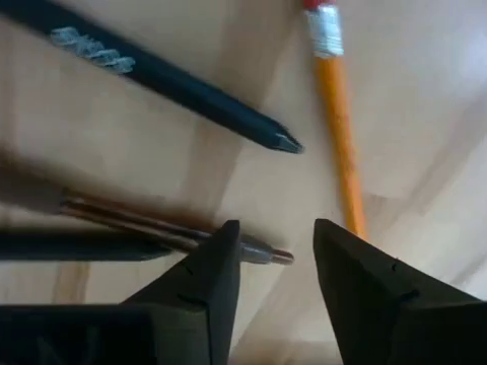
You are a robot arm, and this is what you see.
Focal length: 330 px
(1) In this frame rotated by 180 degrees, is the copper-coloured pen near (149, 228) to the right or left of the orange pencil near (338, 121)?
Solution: Right
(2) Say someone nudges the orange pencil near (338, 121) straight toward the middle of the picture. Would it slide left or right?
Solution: Left
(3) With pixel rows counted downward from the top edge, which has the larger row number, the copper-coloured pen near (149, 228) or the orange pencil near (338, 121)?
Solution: The copper-coloured pen
